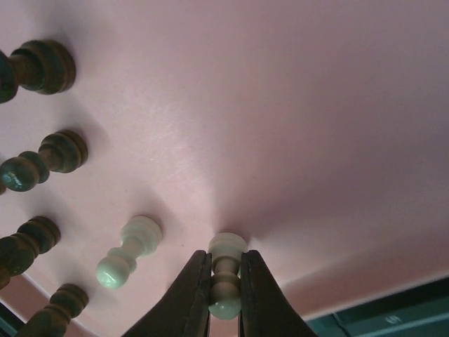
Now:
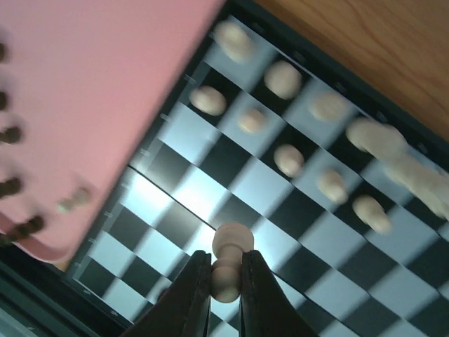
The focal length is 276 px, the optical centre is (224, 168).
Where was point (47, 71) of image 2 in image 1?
[208, 44]
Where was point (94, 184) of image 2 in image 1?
hidden
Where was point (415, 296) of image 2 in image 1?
out of view
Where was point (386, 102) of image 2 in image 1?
out of view
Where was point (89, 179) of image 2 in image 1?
hidden
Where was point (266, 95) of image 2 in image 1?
out of view
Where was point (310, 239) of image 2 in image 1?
out of view
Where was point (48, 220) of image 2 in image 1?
[97, 300]
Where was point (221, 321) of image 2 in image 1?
out of view
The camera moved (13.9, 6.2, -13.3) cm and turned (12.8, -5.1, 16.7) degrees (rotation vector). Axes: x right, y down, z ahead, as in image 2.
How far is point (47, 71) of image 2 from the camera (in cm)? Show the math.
Match in image 1: (208, 44)
Lens distortion: small
Corrected for the turn = (208, 44) rotated by (-12.8, 5.1, -16.7) degrees = (209, 118)
Disparity in x = 209 - 47 = 162 px
Pixels from centre = 209 - 224 = -15 px
Depth = (focal length * move right - pixels from centre * move ahead) / disparity = (276 * 13.9 - (-15) * (-13.3)) / 162 = (3836.4 - 199.5) / 162 = 3636.9 / 162 = 22.4 cm
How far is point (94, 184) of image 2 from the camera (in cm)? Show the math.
Match in image 1: hidden, so can't triangulate
Depth: about 23.7 cm
